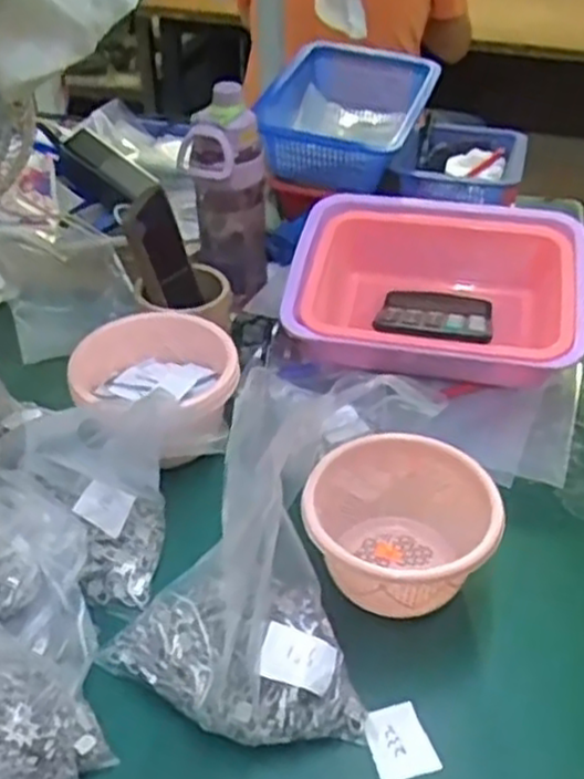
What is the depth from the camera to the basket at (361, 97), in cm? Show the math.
Edges: (252, 107), (425, 107)
True span parallel to the image plane: about 23.0 cm
Apparent span = 425 - 252 = 173 px
Focal length: about 820 px
Distance = focal length * true span / apparent span = 820 * 23.0 / 173 = 109.0 cm
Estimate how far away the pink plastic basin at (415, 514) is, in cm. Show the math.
Edges: (301, 519), (506, 519)
True span parallel to the image plane: about 16.7 cm
Apparent span = 506 - 301 = 205 px
Distance = focal length * true span / apparent span = 820 * 16.7 / 205 = 66.8 cm
